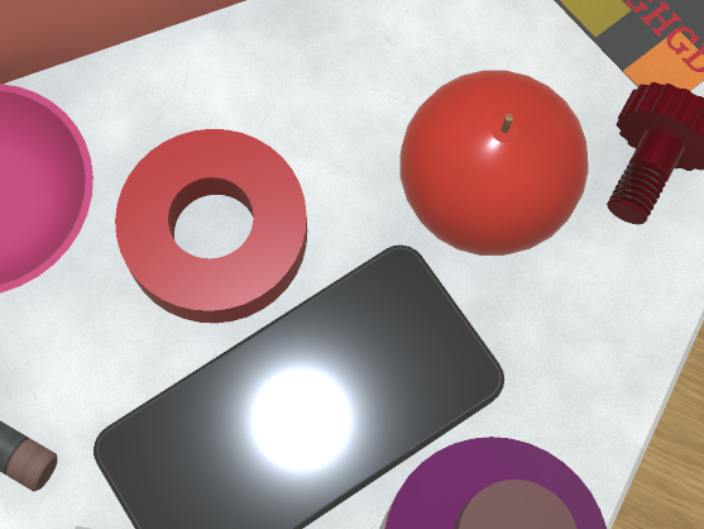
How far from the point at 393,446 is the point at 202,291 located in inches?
3.49

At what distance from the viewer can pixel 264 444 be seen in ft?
1.402

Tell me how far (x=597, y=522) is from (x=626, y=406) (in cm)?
11.2

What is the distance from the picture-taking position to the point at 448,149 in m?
0.408

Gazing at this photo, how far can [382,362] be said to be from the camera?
1.433 ft

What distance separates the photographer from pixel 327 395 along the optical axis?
1.420 feet

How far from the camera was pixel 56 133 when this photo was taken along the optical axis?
0.453 m

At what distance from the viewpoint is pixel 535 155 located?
1.329 ft

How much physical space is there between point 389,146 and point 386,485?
0.132 m

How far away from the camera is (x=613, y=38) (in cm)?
48.4

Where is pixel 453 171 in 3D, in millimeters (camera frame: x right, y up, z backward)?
(34, 32, -407)

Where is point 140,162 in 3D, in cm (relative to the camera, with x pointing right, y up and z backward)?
(-8.0, 3.9, -44.6)

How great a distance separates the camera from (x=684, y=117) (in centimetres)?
43.5
